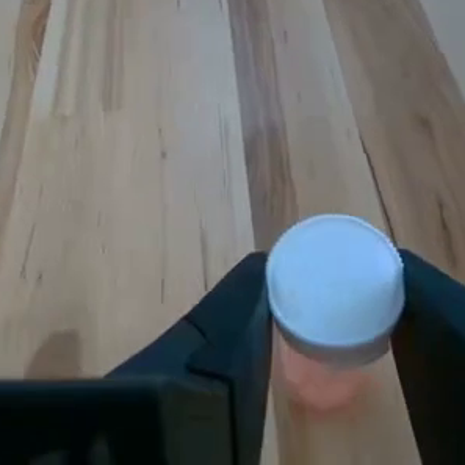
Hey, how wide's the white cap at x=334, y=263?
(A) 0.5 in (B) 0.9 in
(B) 0.9 in
